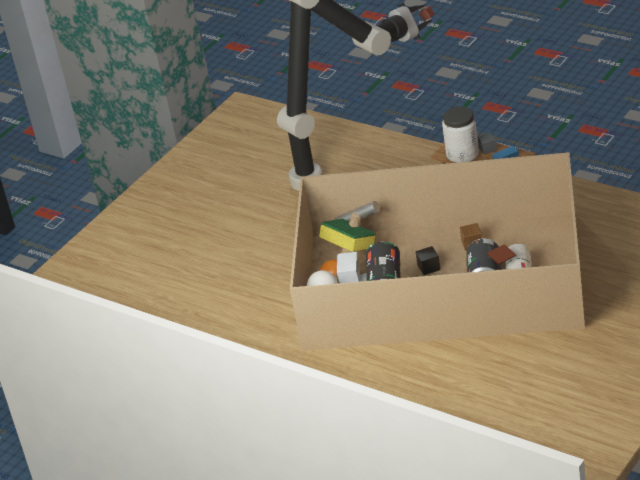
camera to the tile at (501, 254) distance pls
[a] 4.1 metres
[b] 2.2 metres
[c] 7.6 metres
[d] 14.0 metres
a
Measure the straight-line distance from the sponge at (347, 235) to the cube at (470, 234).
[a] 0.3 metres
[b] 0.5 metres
a
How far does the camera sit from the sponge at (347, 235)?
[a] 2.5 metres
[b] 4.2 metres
b
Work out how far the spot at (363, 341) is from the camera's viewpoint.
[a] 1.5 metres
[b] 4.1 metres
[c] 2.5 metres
b
